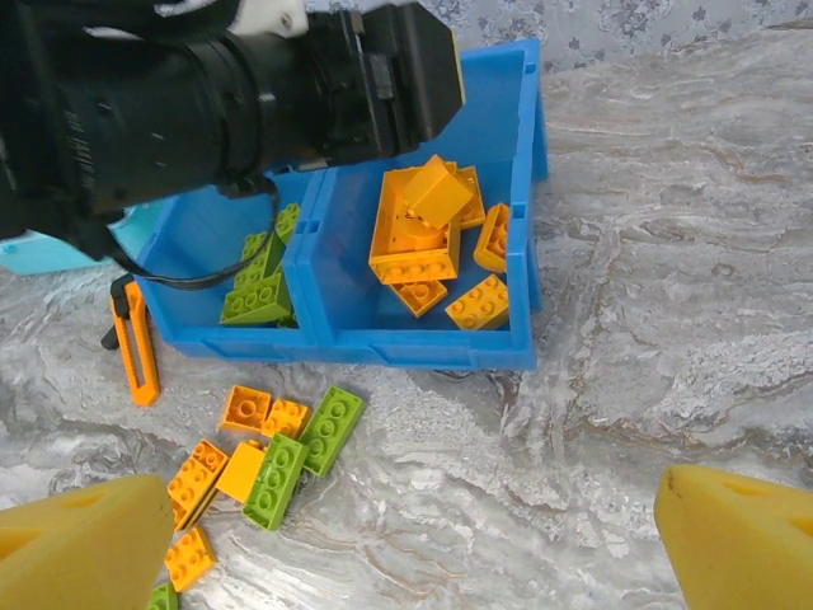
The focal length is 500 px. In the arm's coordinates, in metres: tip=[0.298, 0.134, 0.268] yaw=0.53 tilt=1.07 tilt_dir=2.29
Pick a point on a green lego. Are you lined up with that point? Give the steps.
Green lego: at (263, 301)
Where the gripper would land, going straight down: (551, 592)
Error right in the picture: about -0.198 m
Error up in the picture: about 0.220 m
Picture right, in the arm's axes = (cos(yaw), sin(yaw)) = (cos(0.53), sin(0.53)) = (0.863, 0.506)
Picture up, in the arm's axes = (-sin(yaw), cos(yaw)) = (-0.506, 0.863)
Move = error right * picture right + error up * picture up = -0.198 * (0.863, 0.506) + 0.220 * (-0.506, 0.863) = (-0.282, 0.090) m
Goal = tip + move = (0.298, 0.134) + (-0.282, 0.090) = (0.016, 0.224) m
Length of the move = sqrt((-0.282)^2 + 0.090^2) = 0.296 m
Lined up (within 0.02 m)? 0.296 >= 0.02, so no
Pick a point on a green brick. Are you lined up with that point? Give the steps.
Green brick: at (283, 460)
Where the gripper would land, going straight down: (551, 592)
Error right in the picture: about -0.179 m
Error up in the picture: about 0.092 m
Picture right, in the arm's axes = (cos(yaw), sin(yaw)) = (cos(0.53), sin(0.53)) = (0.863, 0.506)
Picture up, in the arm's axes = (-sin(yaw), cos(yaw)) = (-0.506, 0.863)
Move = error right * picture right + error up * picture up = -0.179 * (0.863, 0.506) + 0.092 * (-0.506, 0.863) = (-0.201, -0.011) m
Goal = tip + move = (0.298, 0.134) + (-0.201, -0.011) = (0.097, 0.123) m
Length of the move = sqrt((-0.201)^2 + (-0.011)^2) = 0.201 m
Lined up (within 0.02 m)? 0.201 >= 0.02, so no
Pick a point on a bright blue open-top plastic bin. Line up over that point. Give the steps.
Bright blue open-top plastic bin: at (353, 320)
Where the gripper would land, going straight down: (551, 592)
Error right in the picture: about -0.115 m
Error up in the picture: about 0.187 m
Picture right, in the arm's axes = (cos(yaw), sin(yaw)) = (cos(0.53), sin(0.53)) = (0.863, 0.506)
Picture up, in the arm's axes = (-sin(yaw), cos(yaw)) = (-0.506, 0.863)
Move = error right * picture right + error up * picture up = -0.115 * (0.863, 0.506) + 0.187 * (-0.506, 0.863) = (-0.194, 0.103) m
Goal = tip + move = (0.298, 0.134) + (-0.194, 0.103) = (0.104, 0.237) m
Length of the move = sqrt((-0.194)^2 + 0.103^2) = 0.220 m
Lined up before the move (within 0.02 m)? 0.220 >= 0.02, so no
